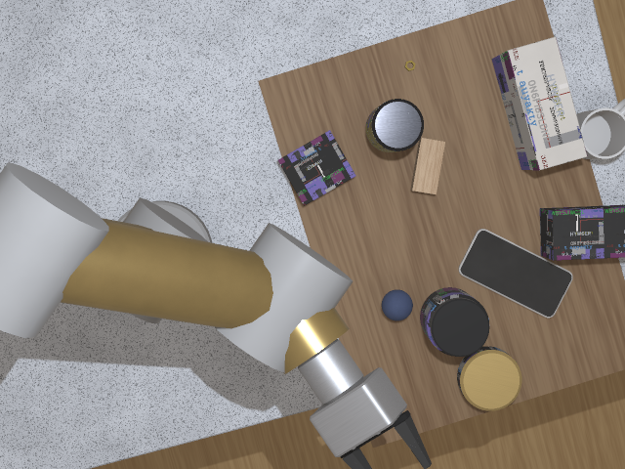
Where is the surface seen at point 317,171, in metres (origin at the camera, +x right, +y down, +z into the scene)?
(0.007, -0.085, 1.366)

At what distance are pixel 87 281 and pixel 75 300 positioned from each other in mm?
27

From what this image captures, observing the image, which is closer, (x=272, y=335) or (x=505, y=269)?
(x=272, y=335)

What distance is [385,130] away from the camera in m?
1.268

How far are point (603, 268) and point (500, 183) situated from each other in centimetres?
18.7

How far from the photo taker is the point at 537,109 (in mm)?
1286

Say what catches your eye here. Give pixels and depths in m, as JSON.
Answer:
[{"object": "can", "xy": [489, 378], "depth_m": 1.380}, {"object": "ball", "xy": [396, 305], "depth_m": 1.364}]

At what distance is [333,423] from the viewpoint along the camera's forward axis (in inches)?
41.37

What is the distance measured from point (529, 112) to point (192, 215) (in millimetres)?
463

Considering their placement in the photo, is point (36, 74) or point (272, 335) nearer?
point (272, 335)

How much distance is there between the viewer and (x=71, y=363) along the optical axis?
1408mm

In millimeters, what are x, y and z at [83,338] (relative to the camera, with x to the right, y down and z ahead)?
(-318, 145, 1405)

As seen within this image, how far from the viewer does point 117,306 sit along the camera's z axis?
0.954 metres

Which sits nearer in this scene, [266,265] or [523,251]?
[266,265]

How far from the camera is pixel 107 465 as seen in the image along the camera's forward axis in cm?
204.2

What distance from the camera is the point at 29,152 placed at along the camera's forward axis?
138.7 cm

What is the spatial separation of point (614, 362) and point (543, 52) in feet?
1.478

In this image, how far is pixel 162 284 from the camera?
958mm
